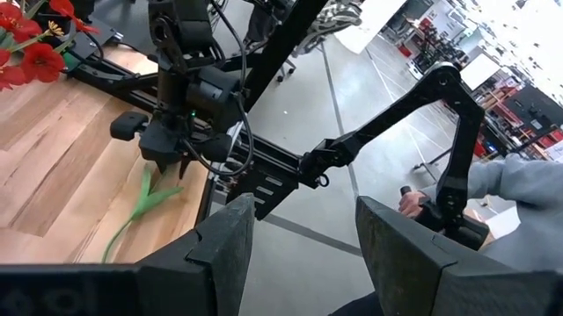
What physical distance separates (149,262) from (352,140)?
1.946 ft

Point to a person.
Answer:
(528, 190)

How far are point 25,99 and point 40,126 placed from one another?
0.059 m

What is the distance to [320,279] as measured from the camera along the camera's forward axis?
1.699 metres

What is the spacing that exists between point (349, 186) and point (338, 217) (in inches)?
17.90

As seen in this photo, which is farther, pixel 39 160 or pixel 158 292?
pixel 39 160

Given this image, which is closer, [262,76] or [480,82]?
[262,76]

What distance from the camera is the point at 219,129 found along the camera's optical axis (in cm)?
40.7

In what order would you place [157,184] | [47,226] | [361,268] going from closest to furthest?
[47,226] < [157,184] < [361,268]

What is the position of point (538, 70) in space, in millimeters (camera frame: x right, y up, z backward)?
(3803, 1339, -4200)

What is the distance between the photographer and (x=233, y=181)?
0.750m

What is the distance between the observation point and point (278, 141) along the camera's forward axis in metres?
2.345

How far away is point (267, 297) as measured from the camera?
4.701 feet

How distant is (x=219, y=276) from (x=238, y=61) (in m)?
0.499

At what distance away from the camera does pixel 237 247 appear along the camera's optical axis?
7.9 centimetres

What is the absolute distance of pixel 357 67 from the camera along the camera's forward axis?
509.7 cm

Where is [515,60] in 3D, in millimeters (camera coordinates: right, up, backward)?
(3624, 1566, -4392)

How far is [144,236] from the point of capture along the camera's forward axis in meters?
0.432
